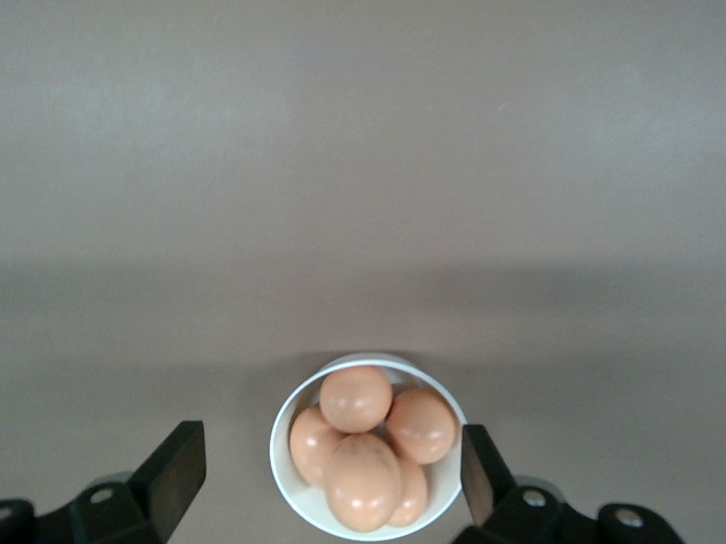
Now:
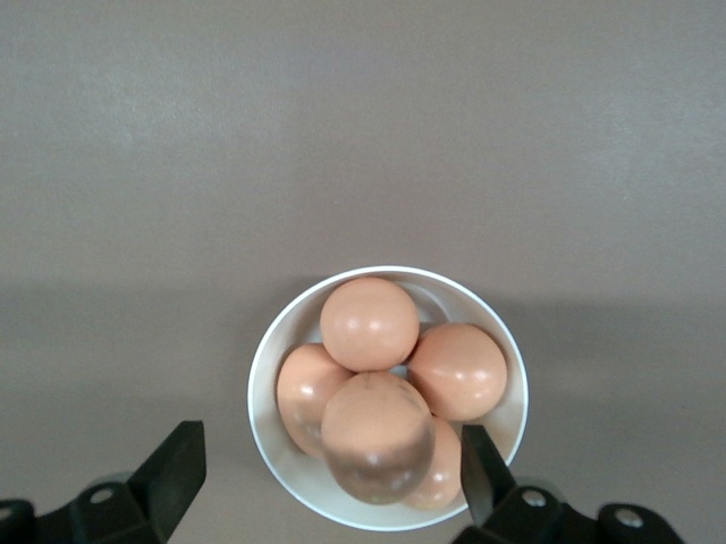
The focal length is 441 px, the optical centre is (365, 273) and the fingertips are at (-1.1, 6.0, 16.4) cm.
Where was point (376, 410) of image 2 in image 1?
[359, 468]
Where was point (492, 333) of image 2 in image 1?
[447, 401]
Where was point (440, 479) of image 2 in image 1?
[409, 505]
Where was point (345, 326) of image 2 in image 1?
[337, 404]
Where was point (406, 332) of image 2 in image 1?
[382, 404]
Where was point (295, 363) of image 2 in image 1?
[303, 422]
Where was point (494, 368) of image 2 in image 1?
[444, 430]
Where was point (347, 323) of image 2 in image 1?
[339, 402]
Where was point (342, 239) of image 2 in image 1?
[334, 324]
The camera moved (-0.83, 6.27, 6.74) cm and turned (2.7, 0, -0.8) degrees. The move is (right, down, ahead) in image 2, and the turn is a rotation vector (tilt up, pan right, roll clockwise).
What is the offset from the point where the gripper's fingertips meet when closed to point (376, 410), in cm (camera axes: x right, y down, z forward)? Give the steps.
Same point in image 1: (359, 468)
Lens distortion: small
Without the rotation = (359, 468) rotated by (-2.7, 0, 0.8) degrees = (356, 493)
Shift in y = 493 - 410 = 83 px
Pixels from centre = 493 - 273 = 220 px
Depth = (focal length * move down - pixels from centre * move ahead) / shift = (441 * 6.27 - 220 * 6.74) / 83 = (2765.07 - 1482.8) / 83 = 1282.27 / 83 = 15.4 cm
Right of the camera = (x - centre x) * depth / focal length = (376 - 365) * 15.4 / 441 = 0.4 cm
Down from the camera = (y - centre y) * depth / focal length = (410 - 273) * 15.4 / 441 = 4.8 cm
Offset = (right, down, depth) - fingertips = (0.4, 4.8, 15.4) - (-1.1, 6.0, 16.4) = (1.5, -1.2, -1.0) cm
Between the fingers? maybe
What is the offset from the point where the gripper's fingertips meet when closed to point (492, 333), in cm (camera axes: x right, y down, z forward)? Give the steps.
Same point in image 1: (447, 401)
Lens distortion: small
Without the rotation = (447, 401) rotated by (-2.7, 0, 0.8) degrees = (446, 425)
Shift in y = 425 - 333 = 92 px
Pixels from centre = 425 - 273 = 152 px
Depth = (focal length * move down - pixels from centre * move ahead) / shift = (441 * 6.27 - 152 * 6.74) / 92 = (2765.07 - 1024.48) / 92 = 1740.59 / 92 = 18.9 cm
Right of the camera = (x - centre x) * depth / focal length = (492 - 365) * 18.9 / 441 = 5.4 cm
Down from the camera = (y - centre y) * depth / focal length = (333 - 273) * 18.9 / 441 = 2.6 cm
Offset = (right, down, depth) - fingertips = (5.4, 2.6, 18.9) - (-1.1, 6.0, 16.4) = (6.5, -3.4, 2.5) cm
Between the fingers? no
